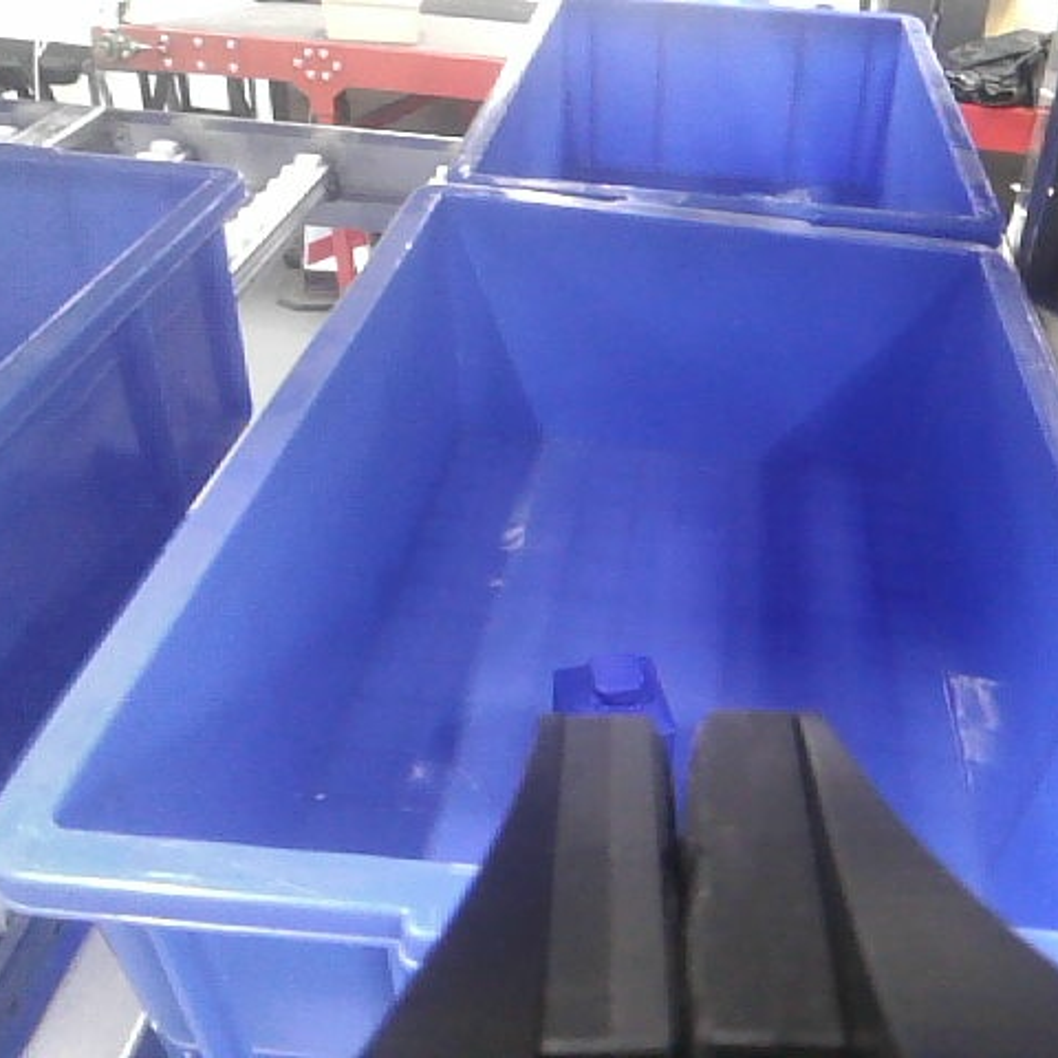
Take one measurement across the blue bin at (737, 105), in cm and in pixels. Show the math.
True size ≈ 34.8 cm
Edge pixels: (501, 78), (967, 132)
Size in pixels = √((967 - 501)² + (132 - 78)²) = 469 px
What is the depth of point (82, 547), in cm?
54.3
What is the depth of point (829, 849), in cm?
8.9
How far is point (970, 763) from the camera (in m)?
0.531
